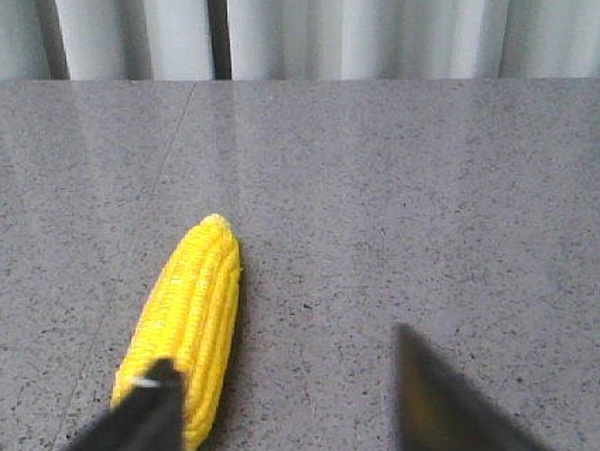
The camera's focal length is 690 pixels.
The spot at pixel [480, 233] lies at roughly 48 centimeters from the camera.
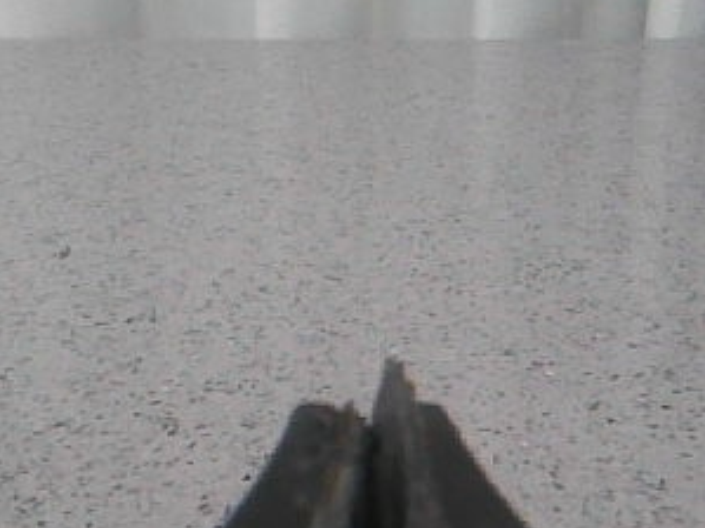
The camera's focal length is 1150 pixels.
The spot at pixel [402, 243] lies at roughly 40 centimeters from the camera.
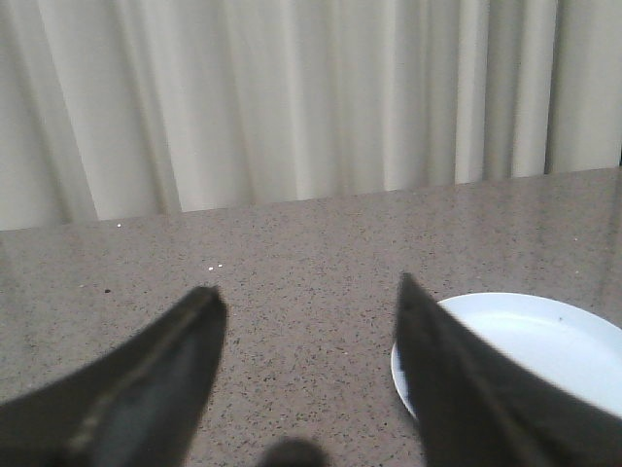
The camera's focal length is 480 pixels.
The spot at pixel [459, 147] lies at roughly 70 centimeters from the camera.
